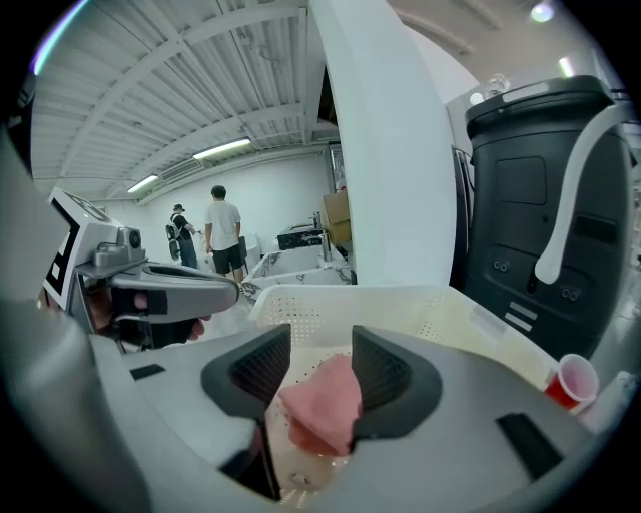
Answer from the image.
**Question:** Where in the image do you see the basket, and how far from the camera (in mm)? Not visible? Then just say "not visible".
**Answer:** (401, 302), 267 mm

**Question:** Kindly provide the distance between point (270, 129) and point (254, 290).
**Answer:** Around 3289 mm

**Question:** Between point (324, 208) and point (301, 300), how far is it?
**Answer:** Around 1290 mm

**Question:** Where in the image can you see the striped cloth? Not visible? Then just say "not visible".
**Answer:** not visible

